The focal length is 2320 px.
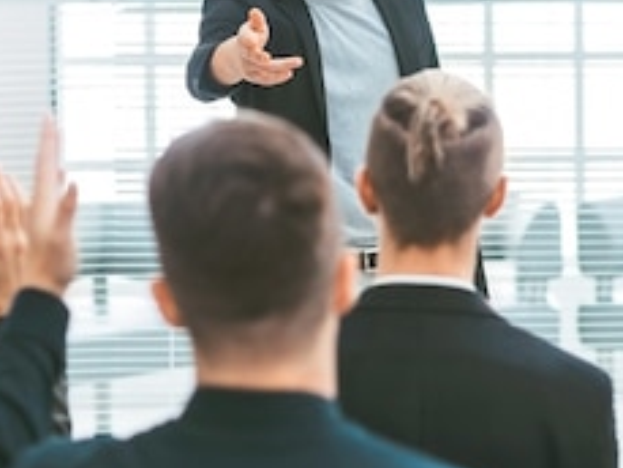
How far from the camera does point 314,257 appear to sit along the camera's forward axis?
218 cm

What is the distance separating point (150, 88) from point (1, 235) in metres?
2.98

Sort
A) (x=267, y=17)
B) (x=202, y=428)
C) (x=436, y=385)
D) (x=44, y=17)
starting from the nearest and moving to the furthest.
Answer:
(x=202, y=428), (x=436, y=385), (x=267, y=17), (x=44, y=17)

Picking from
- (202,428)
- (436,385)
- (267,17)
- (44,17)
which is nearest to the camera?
(202,428)

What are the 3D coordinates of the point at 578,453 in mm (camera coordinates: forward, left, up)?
(2876, -332, -273)

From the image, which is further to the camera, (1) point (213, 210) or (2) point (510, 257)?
(2) point (510, 257)

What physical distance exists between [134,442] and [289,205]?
263 millimetres

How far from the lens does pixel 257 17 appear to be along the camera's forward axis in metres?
4.32

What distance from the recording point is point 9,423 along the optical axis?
243 centimetres

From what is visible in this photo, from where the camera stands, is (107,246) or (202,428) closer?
(202,428)

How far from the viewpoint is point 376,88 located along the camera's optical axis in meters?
4.70

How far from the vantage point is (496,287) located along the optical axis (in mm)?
5638

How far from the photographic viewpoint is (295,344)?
215 centimetres

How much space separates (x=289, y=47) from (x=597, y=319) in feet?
4.32

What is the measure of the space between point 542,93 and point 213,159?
344 cm

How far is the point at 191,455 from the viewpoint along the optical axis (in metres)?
2.11

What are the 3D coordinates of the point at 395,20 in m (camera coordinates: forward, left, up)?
(4.72, -0.17, 0.43)

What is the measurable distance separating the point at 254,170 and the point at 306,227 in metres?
0.07

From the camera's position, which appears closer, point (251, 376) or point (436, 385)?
point (251, 376)

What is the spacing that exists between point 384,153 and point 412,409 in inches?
15.5

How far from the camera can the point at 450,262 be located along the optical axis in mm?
3000

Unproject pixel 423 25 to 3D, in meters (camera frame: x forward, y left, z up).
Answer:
(4.76, -0.23, 0.43)

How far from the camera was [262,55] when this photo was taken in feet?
14.1
